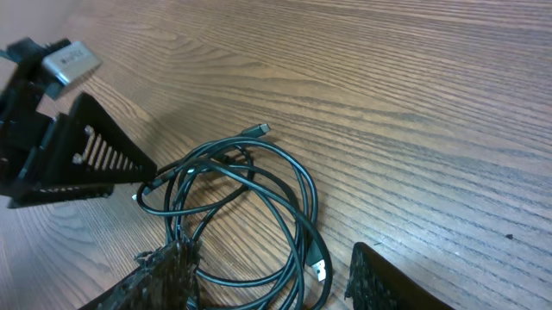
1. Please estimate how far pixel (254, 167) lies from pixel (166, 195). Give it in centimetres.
9.3
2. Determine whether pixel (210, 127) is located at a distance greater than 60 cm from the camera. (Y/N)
N
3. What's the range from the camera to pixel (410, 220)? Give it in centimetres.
19.7
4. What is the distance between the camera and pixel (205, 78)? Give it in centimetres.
35.8
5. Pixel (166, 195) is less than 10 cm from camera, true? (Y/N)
N
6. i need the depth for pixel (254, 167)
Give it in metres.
0.255
